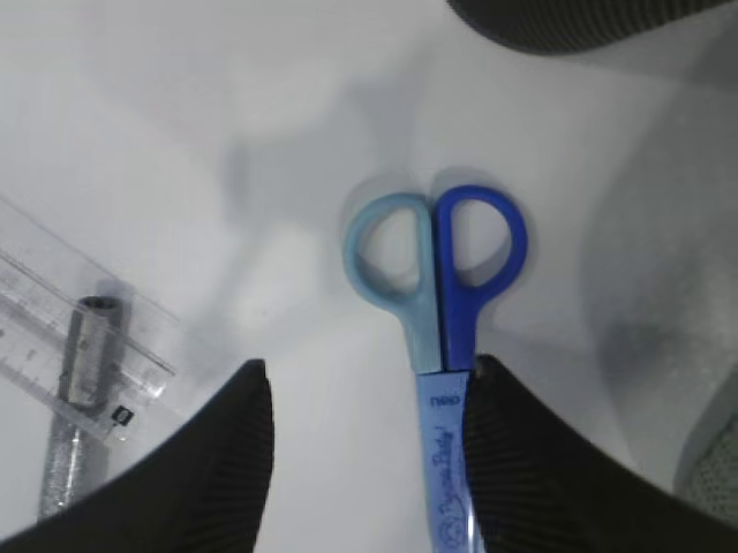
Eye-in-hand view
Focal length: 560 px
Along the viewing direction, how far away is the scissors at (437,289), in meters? 0.166 m
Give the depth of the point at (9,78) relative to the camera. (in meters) 0.157 m
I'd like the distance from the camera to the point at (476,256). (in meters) 0.167 m
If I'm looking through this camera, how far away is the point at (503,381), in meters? 0.104 m
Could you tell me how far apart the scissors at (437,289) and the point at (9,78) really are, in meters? 0.133 m
